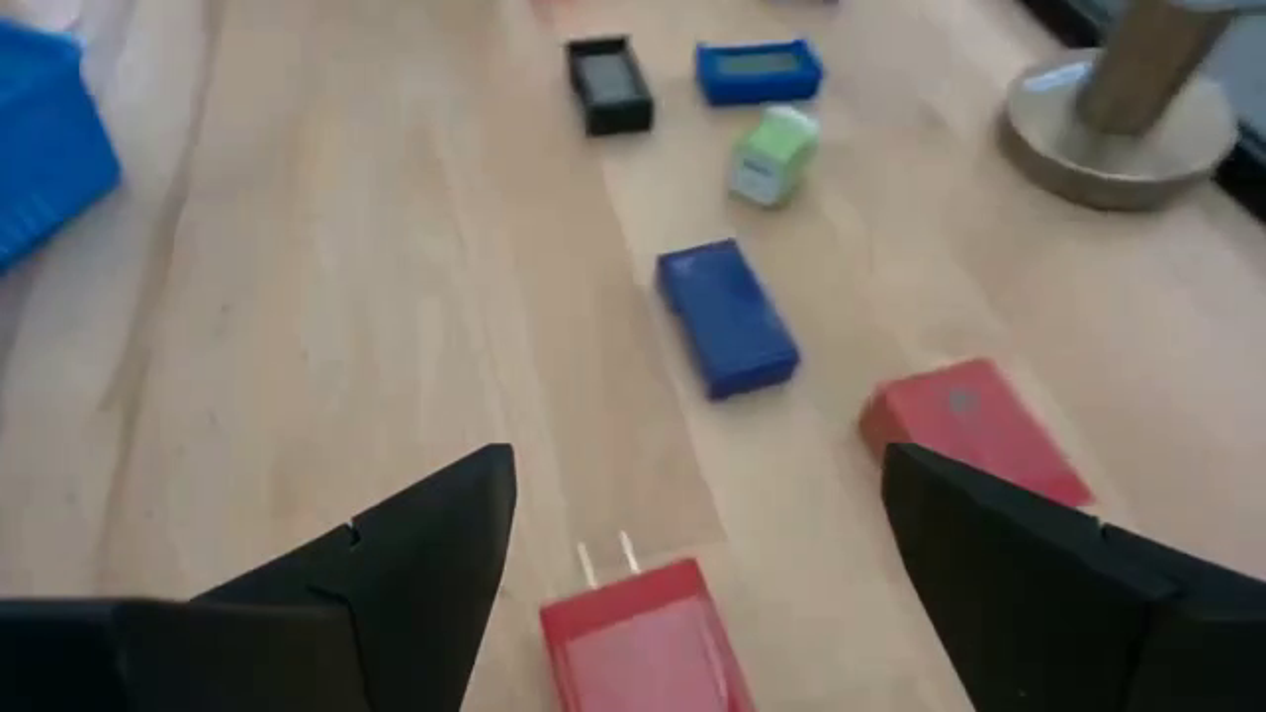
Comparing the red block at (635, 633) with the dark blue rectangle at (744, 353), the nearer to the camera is the red block.
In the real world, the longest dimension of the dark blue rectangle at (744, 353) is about 60 millimeters.
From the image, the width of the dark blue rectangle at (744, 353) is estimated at 34 millimeters.
